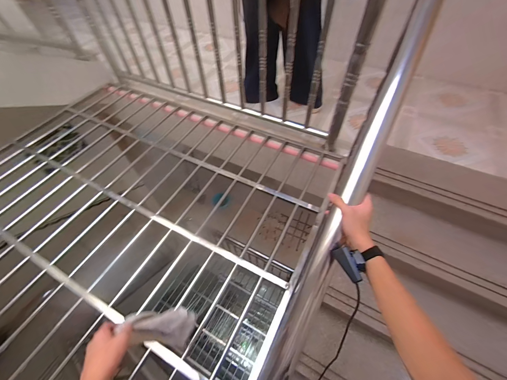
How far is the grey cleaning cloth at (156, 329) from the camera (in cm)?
58.4
